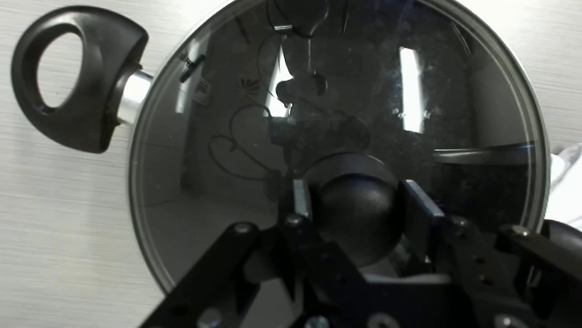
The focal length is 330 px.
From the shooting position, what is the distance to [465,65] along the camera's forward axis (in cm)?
19.4

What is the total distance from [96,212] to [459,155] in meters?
0.302

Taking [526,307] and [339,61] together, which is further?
[339,61]

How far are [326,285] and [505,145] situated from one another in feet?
0.551

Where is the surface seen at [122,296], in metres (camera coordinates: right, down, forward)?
(-0.162, 0.126, 0.320)

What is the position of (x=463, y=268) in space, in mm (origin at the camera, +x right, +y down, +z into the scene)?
(48, 29, 94)

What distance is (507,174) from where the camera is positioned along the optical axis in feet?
0.655

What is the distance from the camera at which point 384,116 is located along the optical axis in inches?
7.71

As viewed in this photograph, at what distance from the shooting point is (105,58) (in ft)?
0.608

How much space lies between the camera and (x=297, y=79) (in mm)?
195

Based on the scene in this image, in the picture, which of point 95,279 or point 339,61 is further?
point 95,279

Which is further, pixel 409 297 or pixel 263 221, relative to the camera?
pixel 263 221

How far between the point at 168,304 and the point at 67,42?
288 mm

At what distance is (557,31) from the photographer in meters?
0.285

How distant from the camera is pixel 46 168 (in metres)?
0.297

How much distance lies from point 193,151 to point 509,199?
0.193 meters

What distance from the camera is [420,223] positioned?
0.467 feet

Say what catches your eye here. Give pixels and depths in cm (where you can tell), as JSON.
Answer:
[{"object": "black knob", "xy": [357, 220], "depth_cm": 15.3}, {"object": "pot handle", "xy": [566, 238], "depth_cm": 20.7}, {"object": "glass lid", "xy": [338, 137]}]
